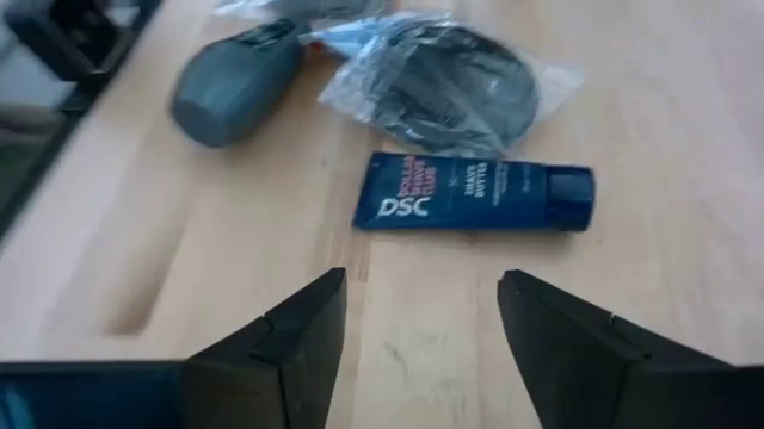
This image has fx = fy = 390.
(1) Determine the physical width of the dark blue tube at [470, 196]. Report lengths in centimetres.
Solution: It measures about 3.1cm.
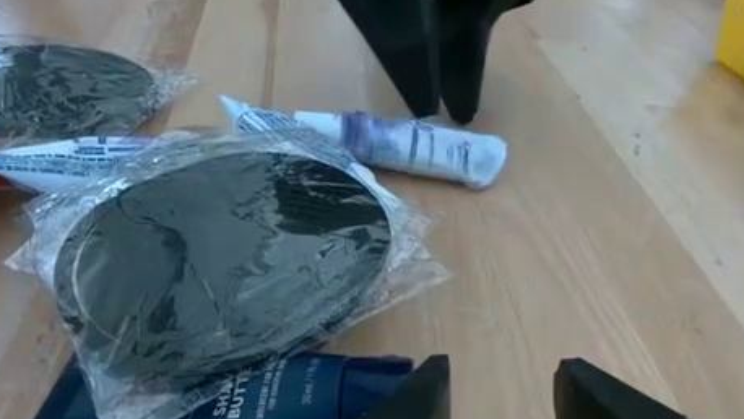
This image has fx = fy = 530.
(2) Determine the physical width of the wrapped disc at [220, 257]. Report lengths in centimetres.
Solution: It measures about 10.3cm.
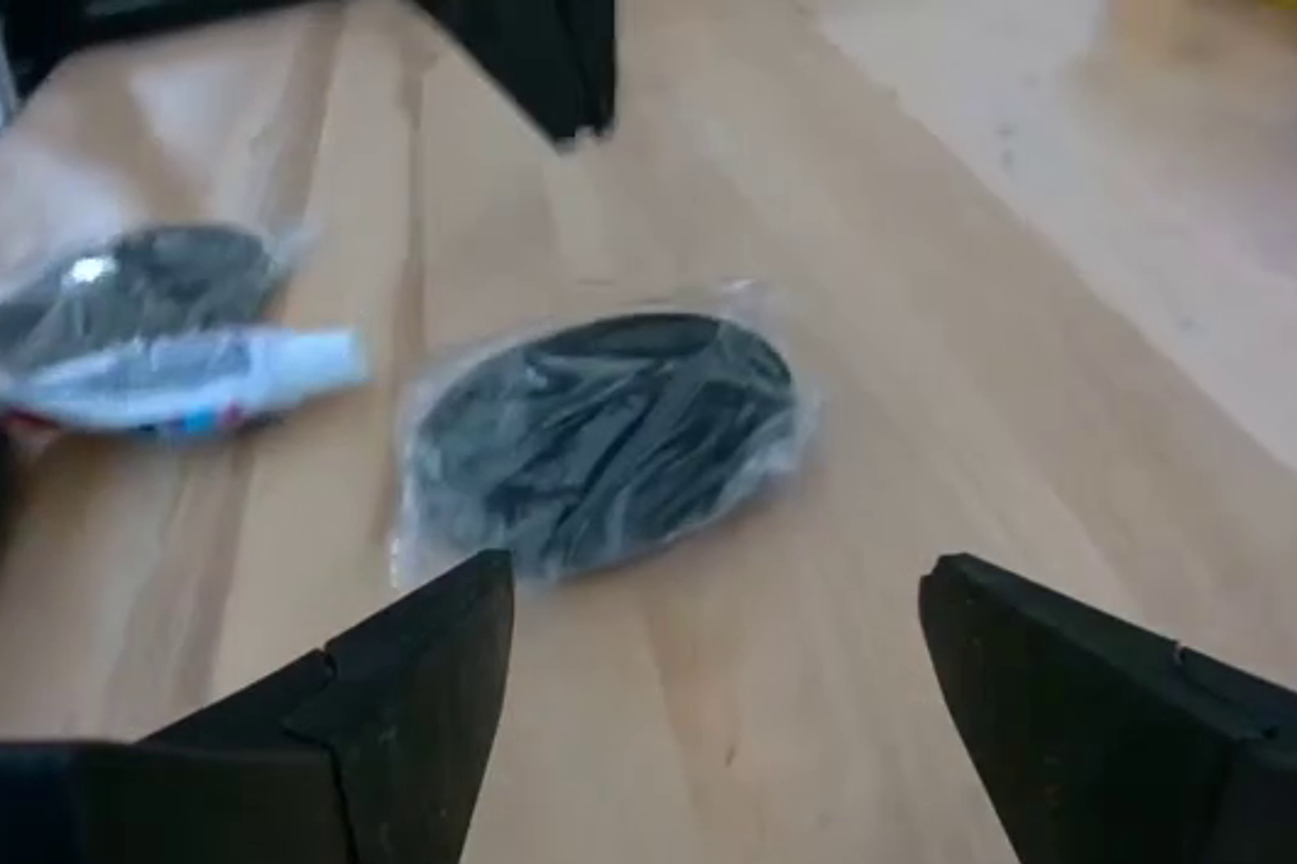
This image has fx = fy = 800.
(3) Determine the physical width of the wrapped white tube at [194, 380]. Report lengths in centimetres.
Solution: It measures about 2.8cm.
